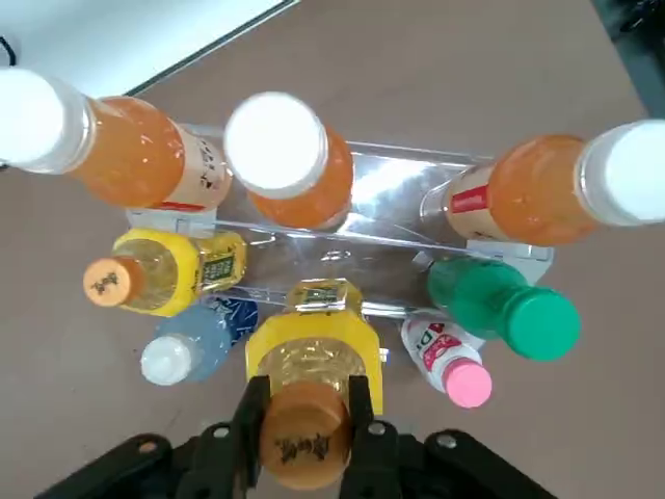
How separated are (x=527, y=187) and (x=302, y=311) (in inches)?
5.39

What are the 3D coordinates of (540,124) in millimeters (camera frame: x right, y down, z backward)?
(269, -165, -520)

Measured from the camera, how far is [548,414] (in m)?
0.543

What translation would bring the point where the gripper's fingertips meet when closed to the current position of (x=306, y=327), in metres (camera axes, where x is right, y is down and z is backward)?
(-0.003, -0.022, -0.014)

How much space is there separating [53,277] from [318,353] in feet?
1.805

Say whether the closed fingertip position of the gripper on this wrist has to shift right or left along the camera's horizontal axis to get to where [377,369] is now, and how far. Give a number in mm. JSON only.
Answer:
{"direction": "right", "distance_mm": 28}

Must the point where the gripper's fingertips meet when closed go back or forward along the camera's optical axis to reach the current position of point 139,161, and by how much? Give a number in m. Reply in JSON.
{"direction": "forward", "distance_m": 0.061}

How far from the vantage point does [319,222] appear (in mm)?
230

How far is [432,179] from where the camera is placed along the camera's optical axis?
0.340 meters

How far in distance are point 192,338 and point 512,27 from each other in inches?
21.00

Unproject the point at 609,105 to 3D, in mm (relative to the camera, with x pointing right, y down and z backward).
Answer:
(358, -189, -518)

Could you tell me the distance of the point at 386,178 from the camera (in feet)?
1.118

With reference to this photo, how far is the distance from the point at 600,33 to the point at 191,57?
1.746ft

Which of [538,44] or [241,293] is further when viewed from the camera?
[538,44]

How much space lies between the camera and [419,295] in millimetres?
475

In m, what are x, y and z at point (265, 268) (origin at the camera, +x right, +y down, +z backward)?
(-0.083, 0.021, -0.487)

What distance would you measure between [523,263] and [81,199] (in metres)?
0.552

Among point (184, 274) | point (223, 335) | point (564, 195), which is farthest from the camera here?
point (223, 335)

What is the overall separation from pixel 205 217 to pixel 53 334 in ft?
1.225

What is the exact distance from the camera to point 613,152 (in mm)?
153

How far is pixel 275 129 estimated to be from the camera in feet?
0.496

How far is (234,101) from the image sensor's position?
1.739 feet

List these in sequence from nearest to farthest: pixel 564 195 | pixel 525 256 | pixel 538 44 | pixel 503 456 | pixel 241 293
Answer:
pixel 564 195 → pixel 525 256 → pixel 241 293 → pixel 538 44 → pixel 503 456

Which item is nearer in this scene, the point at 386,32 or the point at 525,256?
the point at 525,256

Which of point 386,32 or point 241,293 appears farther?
point 386,32

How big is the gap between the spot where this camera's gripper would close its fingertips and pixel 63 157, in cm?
14.1

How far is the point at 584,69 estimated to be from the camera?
51.6cm
